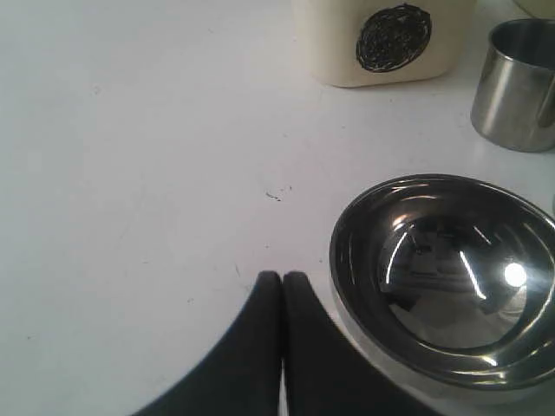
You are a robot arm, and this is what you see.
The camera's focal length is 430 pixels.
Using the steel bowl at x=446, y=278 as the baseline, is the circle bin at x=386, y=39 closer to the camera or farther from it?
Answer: Farther.
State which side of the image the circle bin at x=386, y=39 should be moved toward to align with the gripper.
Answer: Left.
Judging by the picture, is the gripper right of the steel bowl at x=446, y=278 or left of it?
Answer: Left.
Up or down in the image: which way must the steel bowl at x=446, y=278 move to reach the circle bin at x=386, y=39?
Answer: Up.
